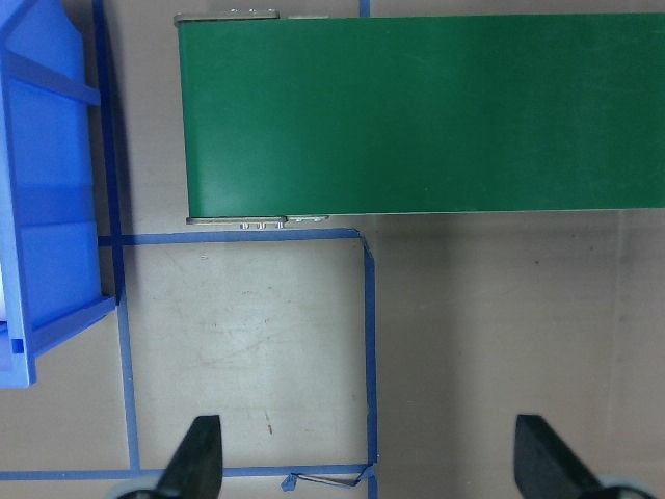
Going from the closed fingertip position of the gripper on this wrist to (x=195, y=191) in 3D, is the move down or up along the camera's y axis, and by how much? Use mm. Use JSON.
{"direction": "up", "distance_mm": 105}

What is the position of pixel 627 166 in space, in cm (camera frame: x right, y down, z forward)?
(23.2, -6.7, 38.3)

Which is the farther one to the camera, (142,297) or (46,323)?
(142,297)

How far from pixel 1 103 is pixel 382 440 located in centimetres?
42.6

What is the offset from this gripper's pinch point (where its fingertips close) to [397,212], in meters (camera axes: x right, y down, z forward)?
(0.037, -0.088, 0.224)

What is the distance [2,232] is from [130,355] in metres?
0.194

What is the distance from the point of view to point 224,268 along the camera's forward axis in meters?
0.463

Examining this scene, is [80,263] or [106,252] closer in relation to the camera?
[80,263]

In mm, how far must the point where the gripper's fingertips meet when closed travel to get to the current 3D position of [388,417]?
342

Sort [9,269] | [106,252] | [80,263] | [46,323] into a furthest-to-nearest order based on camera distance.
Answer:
1. [106,252]
2. [80,263]
3. [46,323]
4. [9,269]

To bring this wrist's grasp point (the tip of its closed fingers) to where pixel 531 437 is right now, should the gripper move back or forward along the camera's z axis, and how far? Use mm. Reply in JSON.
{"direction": "back", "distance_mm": 27}

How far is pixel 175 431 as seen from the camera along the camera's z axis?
484 mm

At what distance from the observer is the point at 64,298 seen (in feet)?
1.306

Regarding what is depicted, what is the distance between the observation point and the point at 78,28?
17.10 inches

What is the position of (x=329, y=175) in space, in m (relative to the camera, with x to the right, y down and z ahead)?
(-0.004, -0.061, 0.383)

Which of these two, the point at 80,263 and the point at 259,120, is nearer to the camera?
the point at 259,120

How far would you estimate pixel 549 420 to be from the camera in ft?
1.584

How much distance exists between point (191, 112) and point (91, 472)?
37.8cm

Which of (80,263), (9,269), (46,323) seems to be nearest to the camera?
(9,269)

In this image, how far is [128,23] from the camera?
0.434m

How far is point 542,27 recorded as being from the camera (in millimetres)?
371

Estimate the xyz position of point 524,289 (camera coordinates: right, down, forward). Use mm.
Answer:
(182, 37, 465)

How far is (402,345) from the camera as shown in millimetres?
473

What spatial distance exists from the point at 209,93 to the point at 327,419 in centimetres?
32.3

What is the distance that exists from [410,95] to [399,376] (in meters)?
0.266

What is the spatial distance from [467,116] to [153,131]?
0.920ft

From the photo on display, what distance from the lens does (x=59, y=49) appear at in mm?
391
